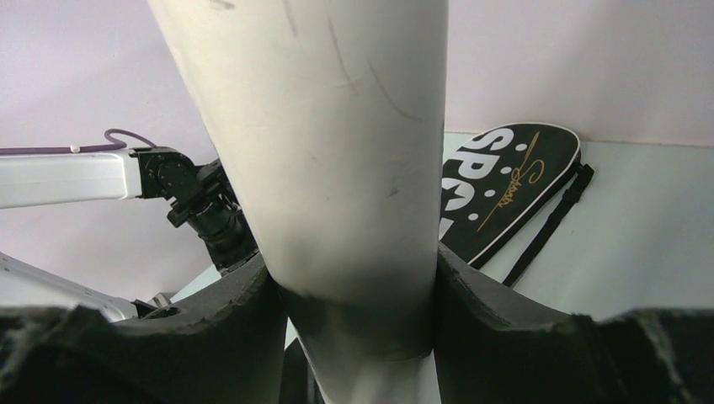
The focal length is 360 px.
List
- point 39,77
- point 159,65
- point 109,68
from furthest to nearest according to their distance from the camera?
point 159,65 → point 109,68 → point 39,77

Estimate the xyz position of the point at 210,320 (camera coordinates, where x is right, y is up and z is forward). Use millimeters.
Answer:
(-29, -23, 70)

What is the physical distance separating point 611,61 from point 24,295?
861 mm

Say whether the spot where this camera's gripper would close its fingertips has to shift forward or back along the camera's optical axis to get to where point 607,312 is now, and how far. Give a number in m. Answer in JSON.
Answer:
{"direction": "forward", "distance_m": 0.262}

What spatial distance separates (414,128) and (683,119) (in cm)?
70.8

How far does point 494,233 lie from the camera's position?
556mm

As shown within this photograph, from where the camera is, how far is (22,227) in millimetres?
636

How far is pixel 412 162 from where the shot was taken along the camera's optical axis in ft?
0.24

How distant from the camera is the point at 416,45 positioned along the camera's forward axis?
0.06 meters

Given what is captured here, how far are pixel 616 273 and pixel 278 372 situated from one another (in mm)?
477

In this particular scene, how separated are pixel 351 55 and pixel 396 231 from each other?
39mm

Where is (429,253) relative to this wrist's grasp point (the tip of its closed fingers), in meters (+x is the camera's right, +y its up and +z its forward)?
(0.019, 0.004, -0.054)

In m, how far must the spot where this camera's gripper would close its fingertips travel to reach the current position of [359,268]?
0.07

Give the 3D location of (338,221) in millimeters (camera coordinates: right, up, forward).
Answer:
(-4, -4, 76)

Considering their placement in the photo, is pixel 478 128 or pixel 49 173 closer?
pixel 49 173

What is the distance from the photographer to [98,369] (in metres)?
0.04

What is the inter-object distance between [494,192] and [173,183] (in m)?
0.50

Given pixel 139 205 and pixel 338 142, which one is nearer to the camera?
pixel 338 142

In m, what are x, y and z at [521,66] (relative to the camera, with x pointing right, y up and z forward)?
(0.308, 0.259, 0.688)

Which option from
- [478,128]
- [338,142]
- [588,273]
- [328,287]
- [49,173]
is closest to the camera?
[338,142]

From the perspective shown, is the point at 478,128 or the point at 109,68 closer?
the point at 109,68

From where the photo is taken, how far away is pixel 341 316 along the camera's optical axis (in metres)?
0.10

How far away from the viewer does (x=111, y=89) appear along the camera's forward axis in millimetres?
674

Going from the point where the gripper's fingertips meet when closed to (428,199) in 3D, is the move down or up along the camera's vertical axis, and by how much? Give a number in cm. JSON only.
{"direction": "up", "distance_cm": 1.9}

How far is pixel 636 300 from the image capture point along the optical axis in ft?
1.34

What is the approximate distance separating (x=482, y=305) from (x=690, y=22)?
0.65 metres

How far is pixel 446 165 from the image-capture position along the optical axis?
0.74 meters
